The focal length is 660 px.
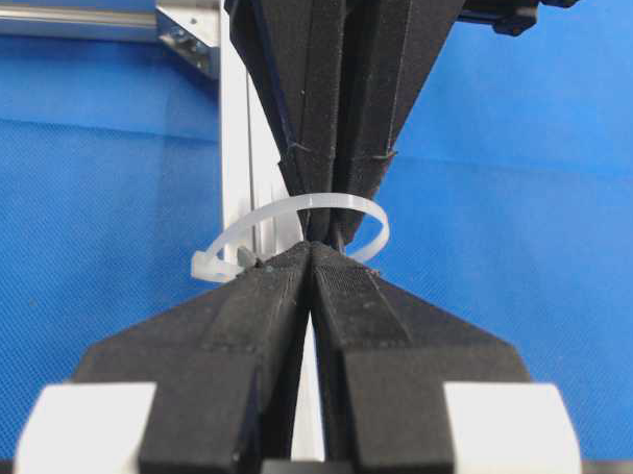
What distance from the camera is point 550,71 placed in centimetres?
38.1

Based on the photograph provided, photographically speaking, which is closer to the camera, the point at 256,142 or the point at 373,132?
the point at 373,132

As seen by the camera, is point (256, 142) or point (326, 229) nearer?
point (326, 229)

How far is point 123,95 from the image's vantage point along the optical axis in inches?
12.19

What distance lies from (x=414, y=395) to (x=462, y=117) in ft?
0.96

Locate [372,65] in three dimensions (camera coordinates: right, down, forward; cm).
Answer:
(1.5, -4.5, 17.4)

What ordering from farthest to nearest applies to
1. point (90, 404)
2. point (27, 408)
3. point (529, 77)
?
point (529, 77), point (27, 408), point (90, 404)

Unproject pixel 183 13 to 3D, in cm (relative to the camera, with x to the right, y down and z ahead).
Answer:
(-6.2, -10.5, 30.9)

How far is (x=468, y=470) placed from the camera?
61mm

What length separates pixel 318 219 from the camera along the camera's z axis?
0.18m

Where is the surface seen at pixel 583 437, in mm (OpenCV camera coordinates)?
(96, 72, 240)

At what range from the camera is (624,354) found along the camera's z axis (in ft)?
0.88

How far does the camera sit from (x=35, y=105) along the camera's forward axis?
0.30m

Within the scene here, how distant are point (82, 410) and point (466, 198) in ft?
0.85

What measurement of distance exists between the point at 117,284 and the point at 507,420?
20.4 centimetres

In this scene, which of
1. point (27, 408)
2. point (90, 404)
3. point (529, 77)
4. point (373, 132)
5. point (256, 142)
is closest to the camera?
point (90, 404)

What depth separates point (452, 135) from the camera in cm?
33.2

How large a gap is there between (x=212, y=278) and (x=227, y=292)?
104 mm

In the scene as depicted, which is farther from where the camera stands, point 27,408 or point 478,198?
point 478,198

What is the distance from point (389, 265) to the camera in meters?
0.28

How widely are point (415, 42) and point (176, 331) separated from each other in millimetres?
118

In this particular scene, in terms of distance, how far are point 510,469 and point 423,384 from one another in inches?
0.49

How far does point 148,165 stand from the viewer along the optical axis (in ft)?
0.94
